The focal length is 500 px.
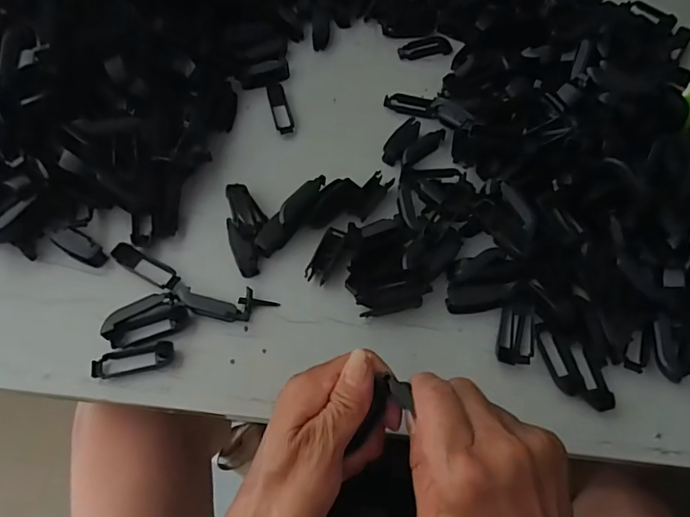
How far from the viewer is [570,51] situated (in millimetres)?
442

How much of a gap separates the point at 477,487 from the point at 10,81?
441mm

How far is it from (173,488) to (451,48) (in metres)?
0.500

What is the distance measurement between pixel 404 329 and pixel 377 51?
12.19 inches

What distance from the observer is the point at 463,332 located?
0.374 metres

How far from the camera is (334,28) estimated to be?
53.8 cm

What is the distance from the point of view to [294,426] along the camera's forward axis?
0.246 metres

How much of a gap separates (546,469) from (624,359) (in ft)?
0.595

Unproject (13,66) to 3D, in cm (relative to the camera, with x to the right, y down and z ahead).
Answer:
(-25.6, -14.9, 40.1)

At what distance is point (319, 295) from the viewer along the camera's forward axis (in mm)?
387

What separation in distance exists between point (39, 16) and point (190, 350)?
0.887ft

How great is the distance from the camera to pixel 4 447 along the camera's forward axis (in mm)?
851

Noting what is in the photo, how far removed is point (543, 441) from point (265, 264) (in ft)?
0.822

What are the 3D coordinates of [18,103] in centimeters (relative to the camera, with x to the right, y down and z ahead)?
(-25.9, -12.4, 41.2)

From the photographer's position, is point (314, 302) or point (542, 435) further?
point (314, 302)

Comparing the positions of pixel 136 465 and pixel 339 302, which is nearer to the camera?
pixel 339 302

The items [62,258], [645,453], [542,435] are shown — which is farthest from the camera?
[62,258]

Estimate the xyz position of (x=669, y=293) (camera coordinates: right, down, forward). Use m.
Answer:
(0.245, 0.027, 0.365)

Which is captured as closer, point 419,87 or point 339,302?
point 339,302

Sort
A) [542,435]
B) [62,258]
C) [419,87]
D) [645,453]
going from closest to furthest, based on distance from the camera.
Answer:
[542,435] → [645,453] → [62,258] → [419,87]

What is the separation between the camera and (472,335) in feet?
1.222

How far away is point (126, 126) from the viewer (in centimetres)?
39.7

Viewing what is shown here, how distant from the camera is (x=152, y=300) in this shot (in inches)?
14.71
